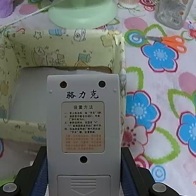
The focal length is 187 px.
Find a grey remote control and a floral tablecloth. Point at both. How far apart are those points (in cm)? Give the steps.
Grey remote control: at (82, 140), depth ≈ 10.4 cm
Floral tablecloth: at (177, 109), depth ≈ 30.4 cm
Gap across the image ≈ 16.6 cm
Depth gap = 30.4 − 10.4 = 20.0 cm
Total distance = √(gap across the image² + depth gap²) = √(16.6² + 20.0²) = 26.0 cm
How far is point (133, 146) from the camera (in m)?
0.282
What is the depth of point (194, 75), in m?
0.334
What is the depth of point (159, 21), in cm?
39.9
